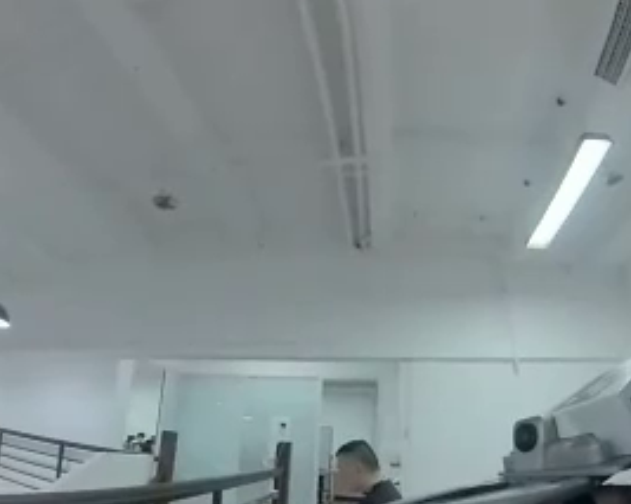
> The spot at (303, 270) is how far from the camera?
13.0 feet
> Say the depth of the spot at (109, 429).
12.0 feet
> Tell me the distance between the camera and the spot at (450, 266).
12.4 feet
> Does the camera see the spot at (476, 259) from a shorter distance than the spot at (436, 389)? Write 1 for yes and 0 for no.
0
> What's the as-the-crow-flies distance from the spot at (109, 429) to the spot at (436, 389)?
13.0 feet
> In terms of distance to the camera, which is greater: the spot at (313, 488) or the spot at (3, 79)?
the spot at (313, 488)
